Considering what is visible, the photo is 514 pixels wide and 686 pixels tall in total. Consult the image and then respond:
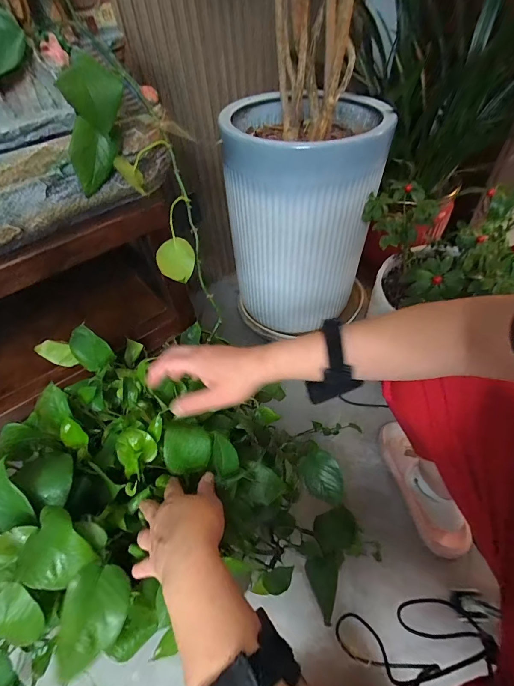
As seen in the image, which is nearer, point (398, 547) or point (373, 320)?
point (373, 320)

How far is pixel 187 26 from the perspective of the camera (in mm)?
757

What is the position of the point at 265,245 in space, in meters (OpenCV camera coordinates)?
(0.019, -0.222, 0.755)

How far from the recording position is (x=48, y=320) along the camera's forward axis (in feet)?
2.373

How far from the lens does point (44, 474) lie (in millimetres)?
418

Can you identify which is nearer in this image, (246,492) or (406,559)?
(246,492)

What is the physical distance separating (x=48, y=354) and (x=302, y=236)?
1.781 feet

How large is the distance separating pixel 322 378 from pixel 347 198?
0.438m

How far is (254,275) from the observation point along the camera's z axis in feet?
2.809

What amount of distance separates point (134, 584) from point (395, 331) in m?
0.391

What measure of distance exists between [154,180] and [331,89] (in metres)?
0.358

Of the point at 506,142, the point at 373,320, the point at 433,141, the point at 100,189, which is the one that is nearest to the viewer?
the point at 373,320

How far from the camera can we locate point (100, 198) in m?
0.475

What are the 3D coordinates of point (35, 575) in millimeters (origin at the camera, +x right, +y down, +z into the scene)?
(-221, 232, 332)

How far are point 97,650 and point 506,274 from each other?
0.779m

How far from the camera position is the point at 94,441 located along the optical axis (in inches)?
20.37

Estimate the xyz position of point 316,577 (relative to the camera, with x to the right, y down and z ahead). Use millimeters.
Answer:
(102, 401, 569)

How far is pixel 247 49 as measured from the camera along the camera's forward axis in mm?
855

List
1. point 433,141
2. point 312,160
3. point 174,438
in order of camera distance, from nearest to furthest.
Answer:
1. point 174,438
2. point 312,160
3. point 433,141

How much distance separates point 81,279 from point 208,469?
543 millimetres

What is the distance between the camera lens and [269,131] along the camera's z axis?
2.600ft

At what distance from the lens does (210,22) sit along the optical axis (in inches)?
32.86
